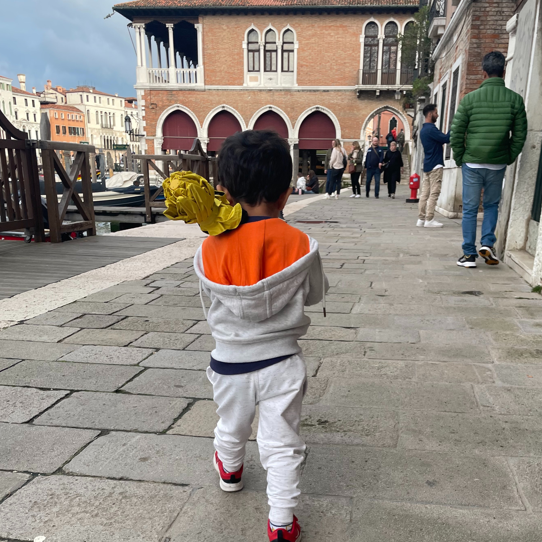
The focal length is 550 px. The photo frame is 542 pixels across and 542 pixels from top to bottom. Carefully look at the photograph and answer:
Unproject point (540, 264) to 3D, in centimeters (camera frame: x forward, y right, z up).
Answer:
(455, 227, 6)

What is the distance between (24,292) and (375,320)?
9.93ft

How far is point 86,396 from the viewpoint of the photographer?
105 inches

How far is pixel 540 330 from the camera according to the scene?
11.7 ft

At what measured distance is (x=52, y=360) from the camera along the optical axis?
3155 mm

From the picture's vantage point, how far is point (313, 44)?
3343 centimetres

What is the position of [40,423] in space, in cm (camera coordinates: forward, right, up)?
(240, -101, -67)

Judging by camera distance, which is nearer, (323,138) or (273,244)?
(273,244)

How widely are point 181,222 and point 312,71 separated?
26356 mm

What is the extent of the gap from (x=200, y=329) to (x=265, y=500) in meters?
2.00

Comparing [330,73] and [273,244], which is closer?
[273,244]

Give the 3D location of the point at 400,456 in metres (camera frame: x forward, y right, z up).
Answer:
(2.09, 0.50, -0.72)

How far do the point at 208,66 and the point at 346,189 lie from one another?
14.4 metres

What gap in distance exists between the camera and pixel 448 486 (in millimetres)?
1887

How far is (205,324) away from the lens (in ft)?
12.7

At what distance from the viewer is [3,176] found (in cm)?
674

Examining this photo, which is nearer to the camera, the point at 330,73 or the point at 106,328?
the point at 106,328

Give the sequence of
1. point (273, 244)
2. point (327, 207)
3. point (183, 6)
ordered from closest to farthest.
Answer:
point (273, 244), point (327, 207), point (183, 6)

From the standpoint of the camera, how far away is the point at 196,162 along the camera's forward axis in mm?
13149

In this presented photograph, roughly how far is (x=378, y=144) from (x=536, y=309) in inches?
679

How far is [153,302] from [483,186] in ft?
11.6

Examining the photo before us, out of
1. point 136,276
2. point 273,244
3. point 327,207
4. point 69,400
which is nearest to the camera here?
point 273,244

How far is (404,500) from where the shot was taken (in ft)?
5.95
